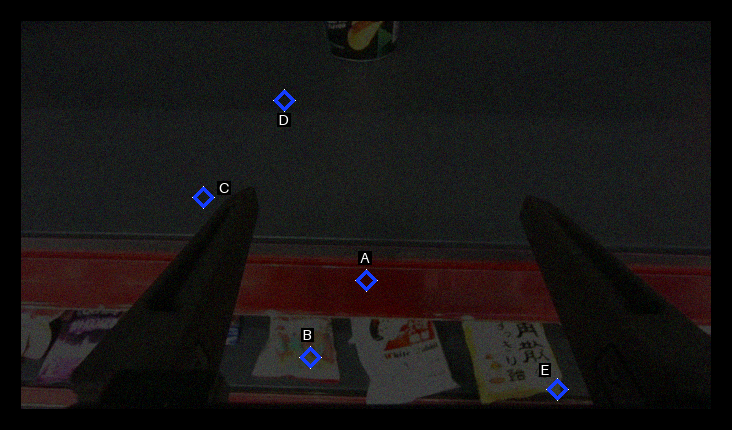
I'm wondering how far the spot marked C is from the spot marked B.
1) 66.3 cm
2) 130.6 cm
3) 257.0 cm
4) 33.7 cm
4
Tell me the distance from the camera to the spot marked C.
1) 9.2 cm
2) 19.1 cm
2
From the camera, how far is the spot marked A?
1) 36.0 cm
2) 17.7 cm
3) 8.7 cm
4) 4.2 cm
2
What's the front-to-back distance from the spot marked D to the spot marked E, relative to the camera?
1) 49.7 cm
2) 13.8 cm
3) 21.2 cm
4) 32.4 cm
3
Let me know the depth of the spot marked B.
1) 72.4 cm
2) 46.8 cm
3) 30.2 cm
2
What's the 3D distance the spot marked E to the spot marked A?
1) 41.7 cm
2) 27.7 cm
1
